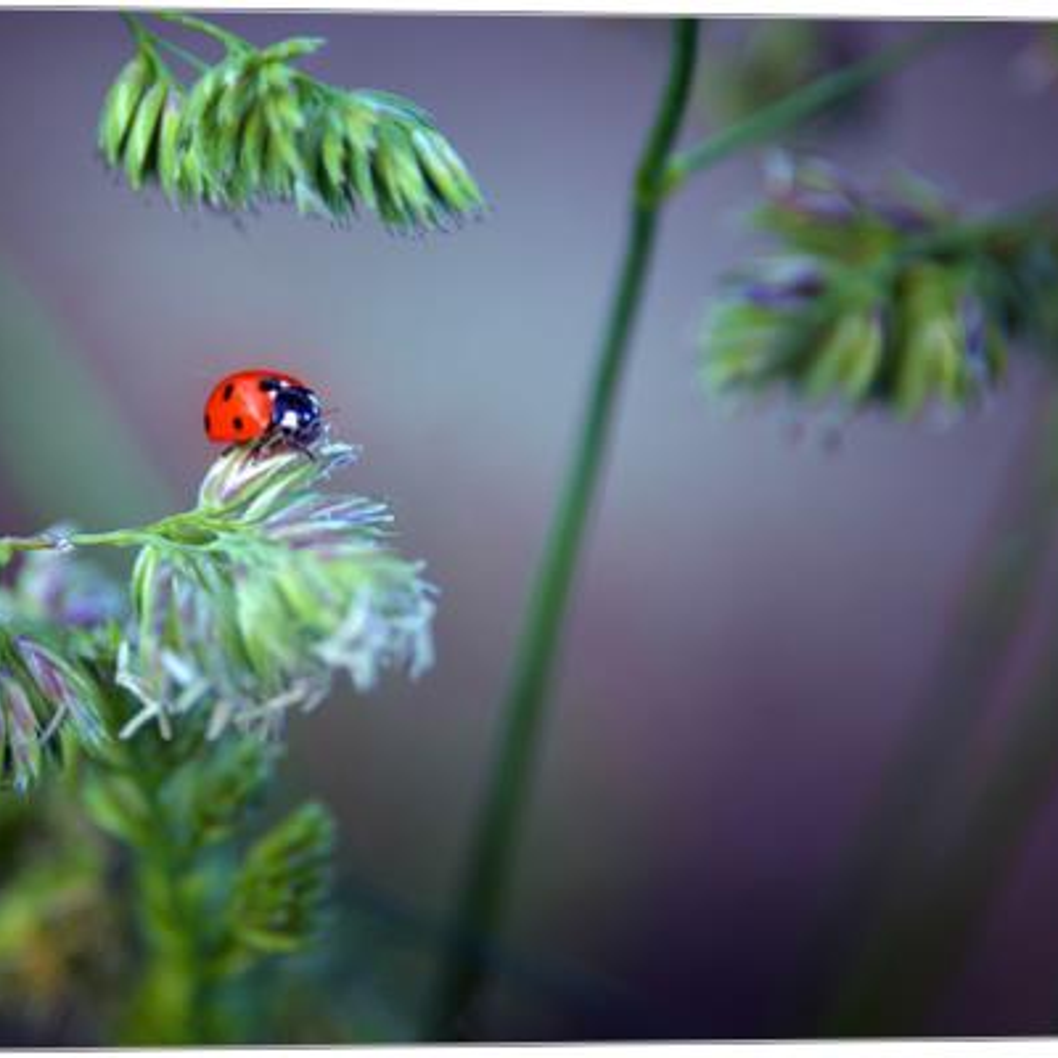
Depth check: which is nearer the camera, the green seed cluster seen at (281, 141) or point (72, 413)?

the green seed cluster seen at (281, 141)

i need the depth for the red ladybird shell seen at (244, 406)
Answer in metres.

0.161 m

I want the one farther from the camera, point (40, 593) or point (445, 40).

point (445, 40)

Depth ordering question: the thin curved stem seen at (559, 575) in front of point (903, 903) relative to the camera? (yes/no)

yes

